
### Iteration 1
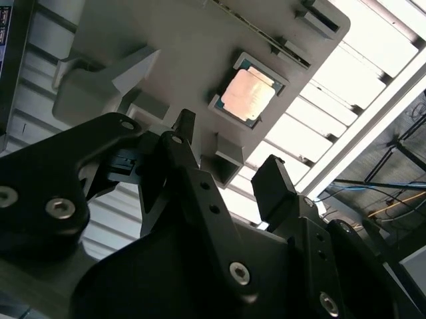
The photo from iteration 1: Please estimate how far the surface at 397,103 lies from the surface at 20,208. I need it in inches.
13.2 inches.


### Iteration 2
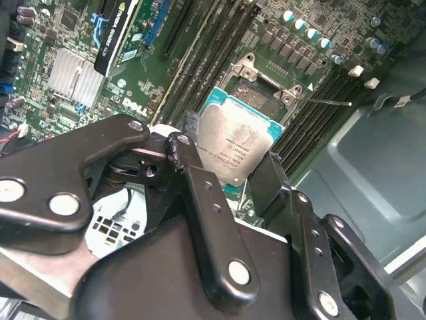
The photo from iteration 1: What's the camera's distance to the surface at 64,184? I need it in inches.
2.7 inches.


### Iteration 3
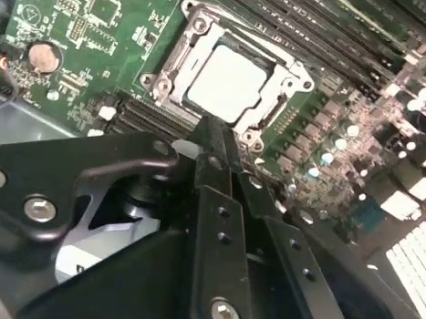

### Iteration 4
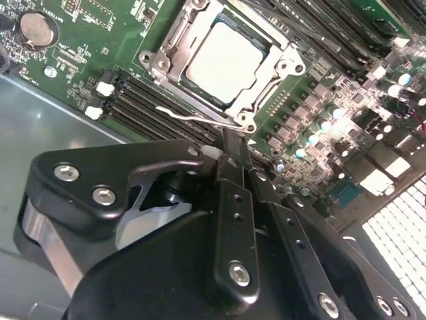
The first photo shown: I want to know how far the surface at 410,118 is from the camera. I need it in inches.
45.4 inches.

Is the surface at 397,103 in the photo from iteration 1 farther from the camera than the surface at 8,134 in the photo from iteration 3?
Yes.

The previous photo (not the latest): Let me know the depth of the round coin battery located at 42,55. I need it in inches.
9.3 inches.

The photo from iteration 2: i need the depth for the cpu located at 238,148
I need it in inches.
5.7 inches.

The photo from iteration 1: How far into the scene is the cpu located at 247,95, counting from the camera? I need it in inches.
10.2 inches.

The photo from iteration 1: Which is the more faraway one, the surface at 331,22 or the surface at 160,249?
The surface at 331,22.

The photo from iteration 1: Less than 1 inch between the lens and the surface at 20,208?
No.

